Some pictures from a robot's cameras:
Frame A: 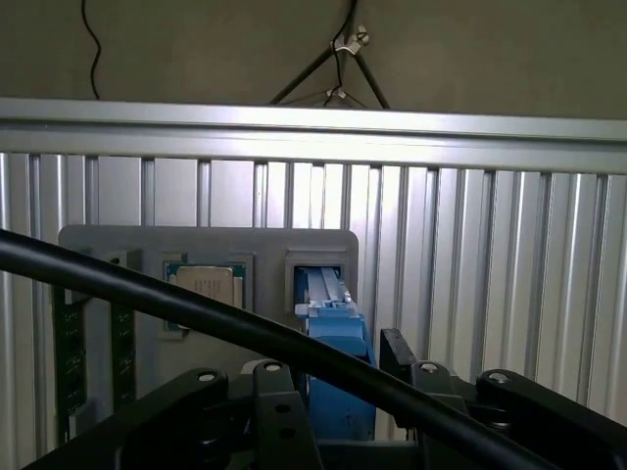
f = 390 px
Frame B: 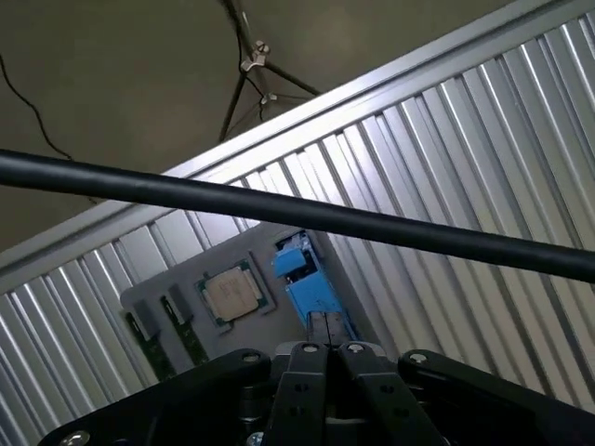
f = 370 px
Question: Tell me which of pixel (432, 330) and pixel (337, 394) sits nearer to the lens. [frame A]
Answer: pixel (337, 394)

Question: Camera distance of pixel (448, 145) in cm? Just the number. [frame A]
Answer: 26.9

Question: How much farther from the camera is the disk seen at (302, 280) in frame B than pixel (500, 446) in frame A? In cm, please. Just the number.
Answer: 11.2

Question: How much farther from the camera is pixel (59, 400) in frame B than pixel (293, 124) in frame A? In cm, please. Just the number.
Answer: 10.1

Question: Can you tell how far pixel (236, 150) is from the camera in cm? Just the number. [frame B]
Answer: 34.4

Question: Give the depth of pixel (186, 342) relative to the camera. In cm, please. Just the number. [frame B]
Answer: 34.3

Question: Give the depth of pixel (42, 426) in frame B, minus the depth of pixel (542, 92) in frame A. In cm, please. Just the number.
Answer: -75.4

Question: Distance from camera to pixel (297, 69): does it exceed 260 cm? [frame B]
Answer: No

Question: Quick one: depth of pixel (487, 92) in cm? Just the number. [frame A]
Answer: 111.8

